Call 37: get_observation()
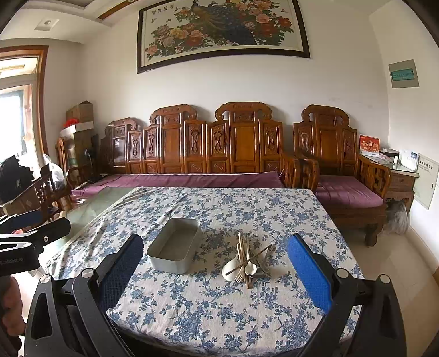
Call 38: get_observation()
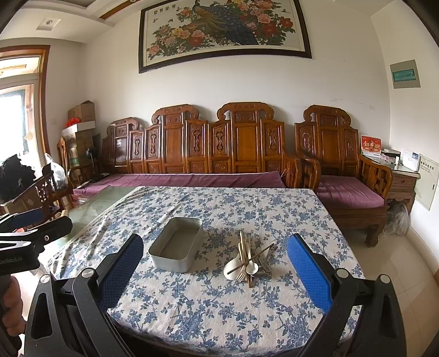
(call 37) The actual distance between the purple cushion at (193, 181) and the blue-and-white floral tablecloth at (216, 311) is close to 1.17 m.
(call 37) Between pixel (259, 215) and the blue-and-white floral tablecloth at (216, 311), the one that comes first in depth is the blue-and-white floral tablecloth at (216, 311).
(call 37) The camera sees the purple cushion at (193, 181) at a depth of 1.43 m.
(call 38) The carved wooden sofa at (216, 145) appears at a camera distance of 1.61 m.
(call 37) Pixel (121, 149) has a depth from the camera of 1.81 m.
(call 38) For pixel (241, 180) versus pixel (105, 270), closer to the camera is pixel (105, 270).
